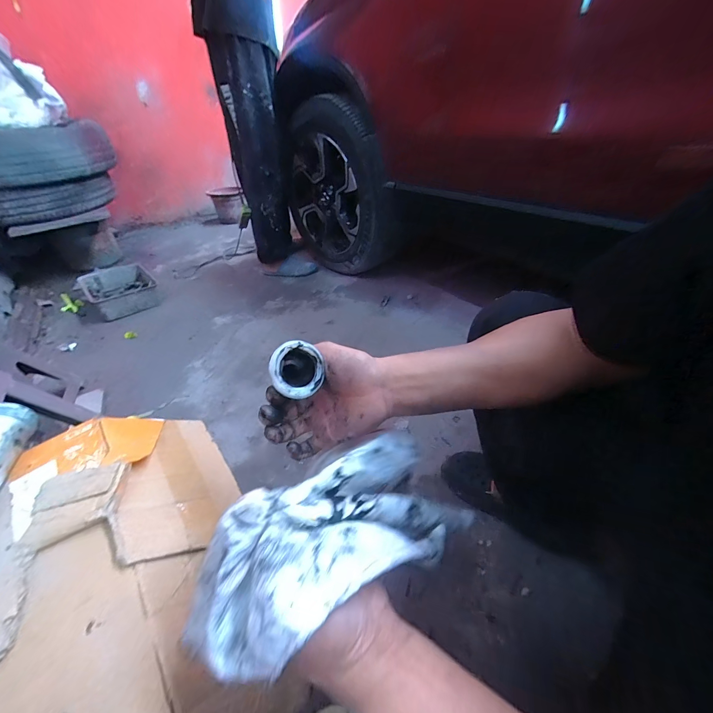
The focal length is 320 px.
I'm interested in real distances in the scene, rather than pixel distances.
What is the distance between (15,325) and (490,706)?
1900 millimetres

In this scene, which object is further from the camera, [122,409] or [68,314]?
[68,314]

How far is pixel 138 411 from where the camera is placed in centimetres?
94.6

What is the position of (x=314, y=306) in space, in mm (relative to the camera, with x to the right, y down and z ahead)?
(-178, -211, 1341)

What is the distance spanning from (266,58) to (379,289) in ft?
2.910

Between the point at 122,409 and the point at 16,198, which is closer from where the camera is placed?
the point at 122,409

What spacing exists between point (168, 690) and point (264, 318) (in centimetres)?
117.3

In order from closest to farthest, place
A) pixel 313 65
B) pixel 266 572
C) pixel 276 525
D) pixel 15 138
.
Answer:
pixel 266 572 < pixel 276 525 < pixel 313 65 < pixel 15 138

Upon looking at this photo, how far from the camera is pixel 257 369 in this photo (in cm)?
106.1

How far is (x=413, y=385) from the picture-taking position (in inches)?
12.31

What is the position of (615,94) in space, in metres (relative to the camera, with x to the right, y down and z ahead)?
(0.545, -0.551, 0.673)

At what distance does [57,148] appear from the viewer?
4.354 ft

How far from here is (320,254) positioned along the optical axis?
1574 mm

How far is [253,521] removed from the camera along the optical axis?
0.692ft

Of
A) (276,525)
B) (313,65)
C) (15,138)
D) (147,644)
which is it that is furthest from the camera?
(15,138)

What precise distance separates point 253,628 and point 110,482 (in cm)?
27.7

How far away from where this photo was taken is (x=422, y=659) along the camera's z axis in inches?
7.92

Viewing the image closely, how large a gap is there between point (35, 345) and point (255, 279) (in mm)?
872

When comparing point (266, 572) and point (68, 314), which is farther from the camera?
point (68, 314)

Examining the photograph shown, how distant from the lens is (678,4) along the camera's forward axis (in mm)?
554

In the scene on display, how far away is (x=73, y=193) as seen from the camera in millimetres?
1400

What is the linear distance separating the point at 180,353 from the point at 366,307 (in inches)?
27.99

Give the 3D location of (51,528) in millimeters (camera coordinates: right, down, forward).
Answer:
(-310, 175, 325)
